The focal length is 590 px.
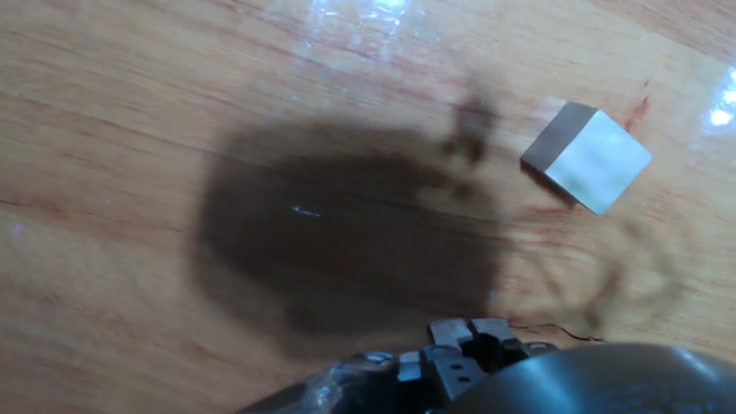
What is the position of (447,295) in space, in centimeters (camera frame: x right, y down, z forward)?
(5.9, 6.5, 44.0)

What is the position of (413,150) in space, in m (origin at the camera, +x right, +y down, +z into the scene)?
(0.031, -0.040, 0.411)

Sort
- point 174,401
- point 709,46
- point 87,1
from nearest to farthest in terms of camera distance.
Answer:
point 87,1 → point 709,46 → point 174,401

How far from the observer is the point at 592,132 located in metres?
0.36

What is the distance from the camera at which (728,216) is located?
435mm

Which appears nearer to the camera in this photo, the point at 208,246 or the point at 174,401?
the point at 208,246

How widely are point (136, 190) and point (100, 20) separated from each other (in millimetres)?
113

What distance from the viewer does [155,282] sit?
0.43 meters

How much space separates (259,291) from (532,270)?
0.20 metres

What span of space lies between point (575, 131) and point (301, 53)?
182mm

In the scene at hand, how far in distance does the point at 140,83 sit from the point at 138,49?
0.071 ft

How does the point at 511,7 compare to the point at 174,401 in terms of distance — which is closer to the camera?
the point at 511,7

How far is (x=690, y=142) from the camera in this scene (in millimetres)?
419

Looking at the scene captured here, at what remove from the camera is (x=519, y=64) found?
0.40 meters

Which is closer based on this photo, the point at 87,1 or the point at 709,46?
the point at 87,1

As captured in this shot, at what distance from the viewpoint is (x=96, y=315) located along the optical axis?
0.43 m

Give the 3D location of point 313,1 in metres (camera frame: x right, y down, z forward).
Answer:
(-0.035, -0.132, 0.383)

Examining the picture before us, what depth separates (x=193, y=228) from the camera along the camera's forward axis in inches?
16.48

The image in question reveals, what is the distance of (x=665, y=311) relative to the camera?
0.45 meters

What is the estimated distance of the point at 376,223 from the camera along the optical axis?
423 millimetres

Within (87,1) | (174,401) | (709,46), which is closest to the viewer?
(87,1)

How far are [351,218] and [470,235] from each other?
8.7 cm

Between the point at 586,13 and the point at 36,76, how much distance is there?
0.36 meters
